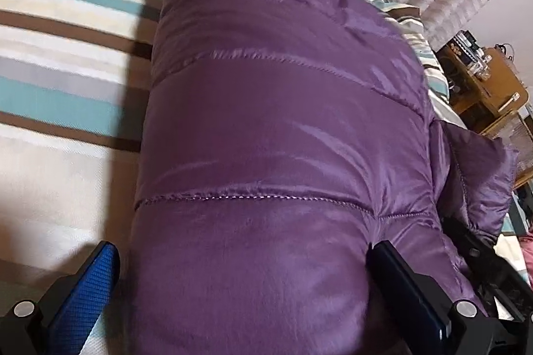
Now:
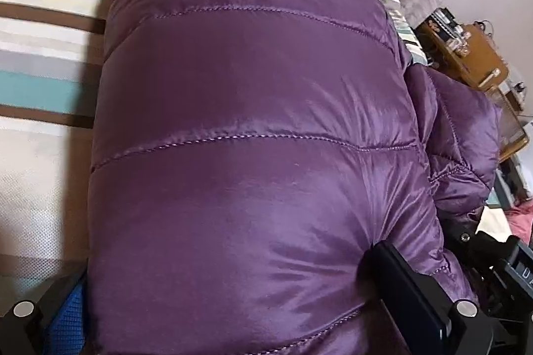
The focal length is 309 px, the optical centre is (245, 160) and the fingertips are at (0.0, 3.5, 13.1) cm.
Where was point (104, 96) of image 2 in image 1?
[152, 127]
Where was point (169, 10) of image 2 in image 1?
[229, 49]
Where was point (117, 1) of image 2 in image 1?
[164, 25]
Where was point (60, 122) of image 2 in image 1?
[100, 144]
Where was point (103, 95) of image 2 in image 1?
[150, 127]
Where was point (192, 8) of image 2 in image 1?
[251, 52]
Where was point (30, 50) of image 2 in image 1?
[67, 68]
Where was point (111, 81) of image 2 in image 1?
[161, 112]
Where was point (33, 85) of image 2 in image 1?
[72, 104]
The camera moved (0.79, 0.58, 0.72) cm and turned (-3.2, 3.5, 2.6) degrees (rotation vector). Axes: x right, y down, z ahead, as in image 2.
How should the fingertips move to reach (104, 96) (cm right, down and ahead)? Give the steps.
Match in image 1: (152, 127)
Lens distortion: too large to triangulate
Depth ≈ 11.2 cm
Right of the camera ≈ -5.6 cm
Down from the camera ≈ -2.6 cm
Offset = (right, down, depth) - fingertips = (-5.6, -2.6, 11.2) - (0.0, 3.5, 13.1) = (-5.6, -6.1, -1.9) cm
Between the fingers? no
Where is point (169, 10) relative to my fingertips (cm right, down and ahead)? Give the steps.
Match in image 1: (229, 49)
Lens distortion: too large to triangulate
Depth ≈ 11.5 cm
Right of the camera ≈ -3.2 cm
Down from the camera ≈ -6.3 cm
Offset = (right, down, depth) - fingertips = (-3.2, -6.3, 11.5) - (0.0, 3.5, 13.1) = (-3.2, -9.8, -1.6) cm
Between the fingers? no
